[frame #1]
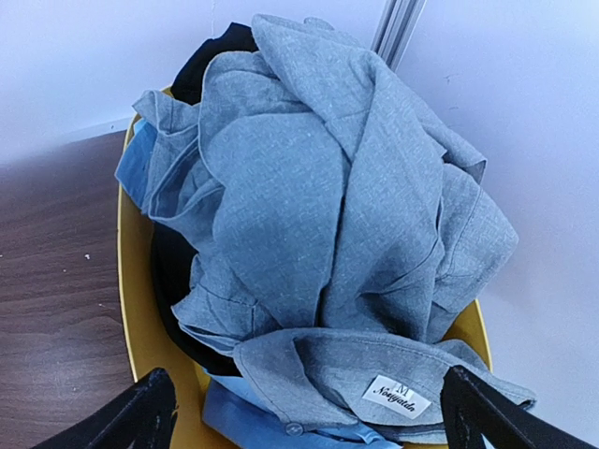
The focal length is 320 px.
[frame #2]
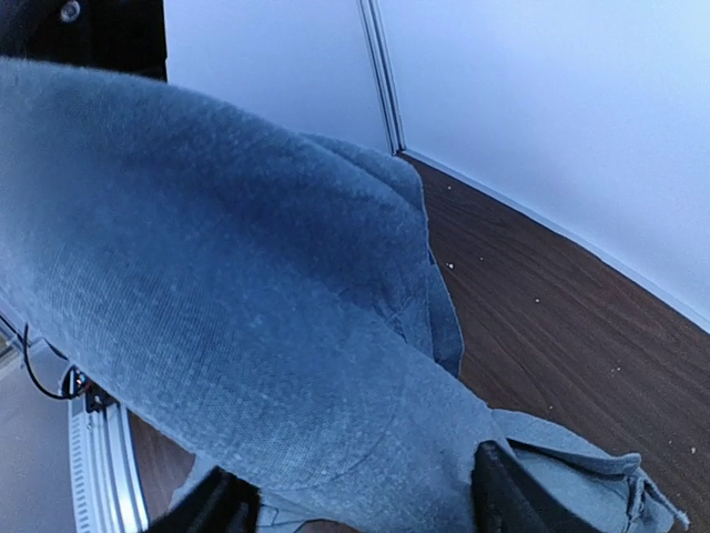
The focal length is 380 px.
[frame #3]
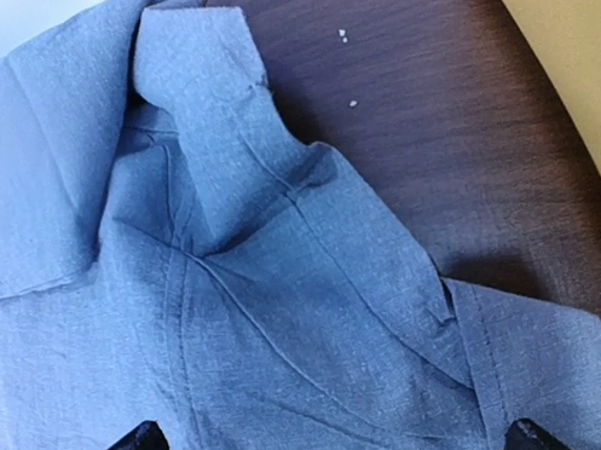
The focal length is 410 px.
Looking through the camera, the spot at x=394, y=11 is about 15.3 centimeters away.
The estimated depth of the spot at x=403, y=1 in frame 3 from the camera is 15.3 centimeters.
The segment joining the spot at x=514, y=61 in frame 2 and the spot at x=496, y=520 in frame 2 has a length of 57.9 centimeters.
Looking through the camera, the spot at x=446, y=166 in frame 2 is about 75.9 centimeters away.
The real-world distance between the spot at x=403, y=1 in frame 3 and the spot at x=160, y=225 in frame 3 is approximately 13.8 centimeters.
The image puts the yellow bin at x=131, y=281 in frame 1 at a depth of 17.0 centimeters.
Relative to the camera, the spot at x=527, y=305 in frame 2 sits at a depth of 45.6 centimeters.
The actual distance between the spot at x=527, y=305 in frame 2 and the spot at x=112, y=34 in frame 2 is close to 49.2 centimeters.
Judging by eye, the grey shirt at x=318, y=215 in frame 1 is 11.5 centimeters from the camera.
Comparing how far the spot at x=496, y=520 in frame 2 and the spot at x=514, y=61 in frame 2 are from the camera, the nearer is the spot at x=496, y=520 in frame 2.
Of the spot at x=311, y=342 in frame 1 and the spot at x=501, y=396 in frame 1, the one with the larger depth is the spot at x=311, y=342 in frame 1.
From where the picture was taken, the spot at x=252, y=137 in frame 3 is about 13.4 centimeters away.
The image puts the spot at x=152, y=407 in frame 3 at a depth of 14.1 centimeters.
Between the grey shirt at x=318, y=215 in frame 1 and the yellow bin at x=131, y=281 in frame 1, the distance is 12.8 centimeters.
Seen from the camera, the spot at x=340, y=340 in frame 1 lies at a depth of 12.6 centimeters.
